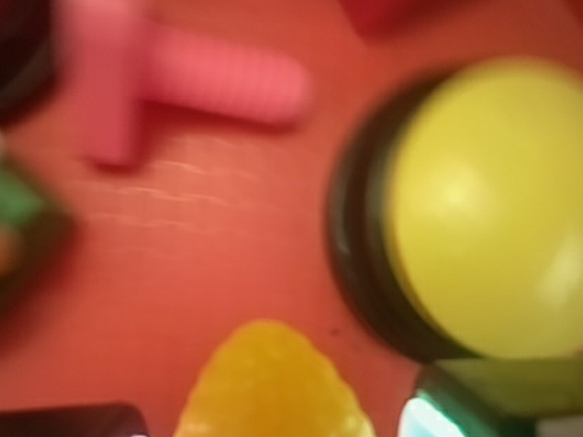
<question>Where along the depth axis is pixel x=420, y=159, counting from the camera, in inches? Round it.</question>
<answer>4 inches</answer>
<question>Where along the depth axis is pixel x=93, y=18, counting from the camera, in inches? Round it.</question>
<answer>4 inches</answer>
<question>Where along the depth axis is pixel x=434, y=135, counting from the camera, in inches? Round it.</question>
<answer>4 inches</answer>
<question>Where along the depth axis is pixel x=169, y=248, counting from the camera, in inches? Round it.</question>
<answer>5 inches</answer>
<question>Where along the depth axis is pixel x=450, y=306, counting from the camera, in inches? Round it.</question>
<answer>4 inches</answer>
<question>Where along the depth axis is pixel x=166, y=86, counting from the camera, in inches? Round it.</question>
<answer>4 inches</answer>
